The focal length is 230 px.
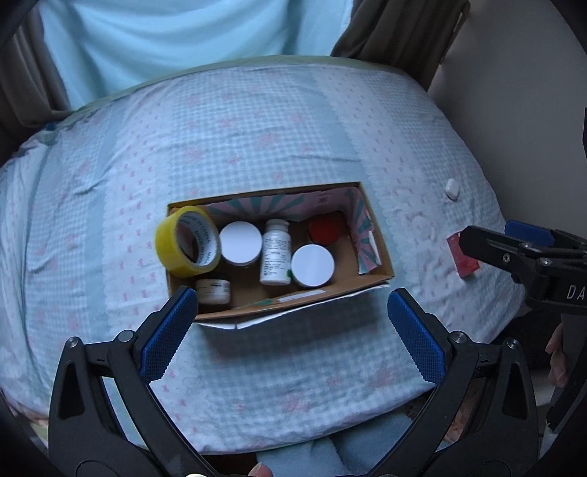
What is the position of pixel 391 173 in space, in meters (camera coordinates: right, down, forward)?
(0.231, -0.120, 0.493)

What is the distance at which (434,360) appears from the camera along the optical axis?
2.42 inches

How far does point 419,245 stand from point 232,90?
1.999ft

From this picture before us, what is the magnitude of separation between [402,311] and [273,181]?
1.254 ft

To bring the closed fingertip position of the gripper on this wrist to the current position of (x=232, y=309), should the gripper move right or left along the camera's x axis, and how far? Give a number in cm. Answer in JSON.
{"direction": "left", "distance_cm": 8.0}

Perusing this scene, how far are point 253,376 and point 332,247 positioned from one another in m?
0.267

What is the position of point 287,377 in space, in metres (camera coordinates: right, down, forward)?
(-0.011, 0.250, 0.309)

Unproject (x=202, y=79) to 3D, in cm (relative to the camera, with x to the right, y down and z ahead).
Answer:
(-27.4, -43.3, 53.5)

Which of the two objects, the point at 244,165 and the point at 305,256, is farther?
the point at 244,165

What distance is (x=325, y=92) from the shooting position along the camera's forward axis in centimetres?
56.8

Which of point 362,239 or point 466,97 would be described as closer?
point 362,239

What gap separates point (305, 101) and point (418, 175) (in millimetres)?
355

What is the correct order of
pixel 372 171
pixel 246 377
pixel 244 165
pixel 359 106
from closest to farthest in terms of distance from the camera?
1. pixel 246 377
2. pixel 244 165
3. pixel 372 171
4. pixel 359 106

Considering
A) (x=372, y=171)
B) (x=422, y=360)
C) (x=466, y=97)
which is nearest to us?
(x=422, y=360)

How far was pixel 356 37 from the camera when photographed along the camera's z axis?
2.053 feet

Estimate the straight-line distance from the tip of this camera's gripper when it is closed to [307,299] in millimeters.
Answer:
161

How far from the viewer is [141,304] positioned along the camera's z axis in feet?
1.049

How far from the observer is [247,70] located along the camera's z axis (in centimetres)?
57.0

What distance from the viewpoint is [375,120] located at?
0.554 metres

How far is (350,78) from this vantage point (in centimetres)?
61.3

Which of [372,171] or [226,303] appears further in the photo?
[372,171]

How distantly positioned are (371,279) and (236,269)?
21.7 cm

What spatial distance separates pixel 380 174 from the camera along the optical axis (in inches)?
19.16

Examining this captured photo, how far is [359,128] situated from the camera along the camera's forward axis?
0.530 m

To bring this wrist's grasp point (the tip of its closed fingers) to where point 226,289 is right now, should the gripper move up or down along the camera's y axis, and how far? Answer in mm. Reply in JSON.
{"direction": "down", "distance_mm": 63}

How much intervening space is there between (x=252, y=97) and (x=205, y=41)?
1.598 ft

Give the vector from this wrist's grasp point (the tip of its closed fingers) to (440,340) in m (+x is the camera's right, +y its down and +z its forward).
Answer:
(0.057, 0.010, -0.066)
